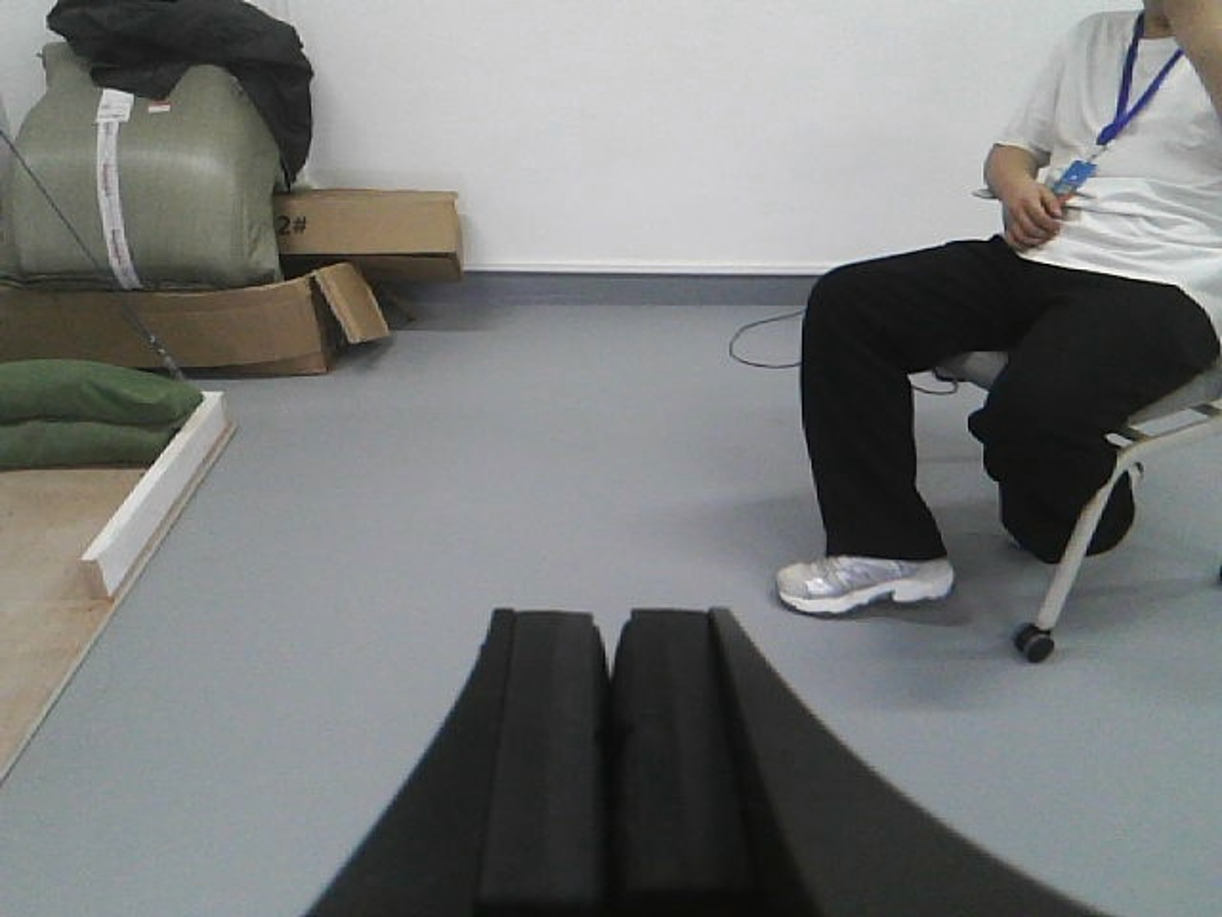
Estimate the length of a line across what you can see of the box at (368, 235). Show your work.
Real size ≈ 23.4 cm
Endpoints: (368, 190), (368, 276)
Size in the image = 276 - 190 = 86 px
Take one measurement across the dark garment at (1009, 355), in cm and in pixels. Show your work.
Real size ≈ 44.7 cm
Endpoints: (1007, 525), (1011, 250)
Size in the image = √((1011 - 1007)² + (525 - 250)²) = 275 px
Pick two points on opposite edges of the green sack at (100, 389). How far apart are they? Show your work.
Real size ≈ 11.8 cm
Endpoints: (100, 421), (101, 364)
Size in the image = √((101 - 100)² + (421 - 364)²) = 57 px
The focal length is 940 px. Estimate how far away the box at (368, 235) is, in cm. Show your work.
Depth = focal length · real size / size in the image = 940 · 23.4 / 86 = 255.8 cm
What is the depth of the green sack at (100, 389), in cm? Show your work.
Depth = focal length · real size / size in the image = 940 · 11.8 / 57 = 194.6 cm
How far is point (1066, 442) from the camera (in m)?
1.32
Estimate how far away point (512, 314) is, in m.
2.85
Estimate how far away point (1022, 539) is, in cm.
149.4
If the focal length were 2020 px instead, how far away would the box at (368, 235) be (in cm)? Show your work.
Depth = focal length · real size / size in the image = 2020 · 23.4 / 86 = 549.6 cm
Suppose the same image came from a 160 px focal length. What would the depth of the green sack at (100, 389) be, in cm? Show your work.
Depth = focal length · real size / size in the image = 160 · 11.8 / 57 = 33.1 cm
